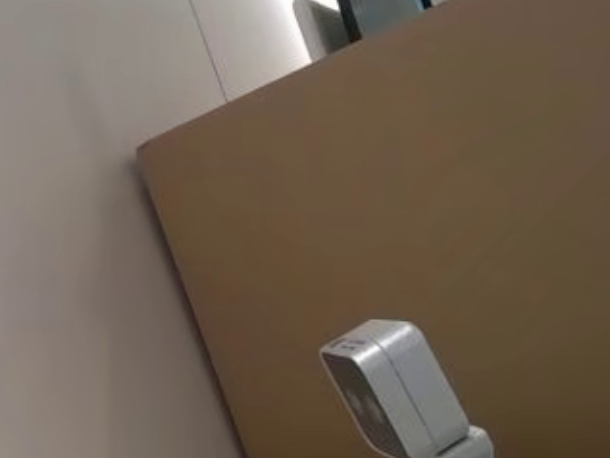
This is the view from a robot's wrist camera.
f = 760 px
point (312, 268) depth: 86.2 centimeters
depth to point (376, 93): 81.6 centimeters
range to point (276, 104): 85.0 centimeters
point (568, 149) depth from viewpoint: 77.0 centimeters
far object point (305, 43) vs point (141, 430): point (305, 43)
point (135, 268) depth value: 89.1 centimeters
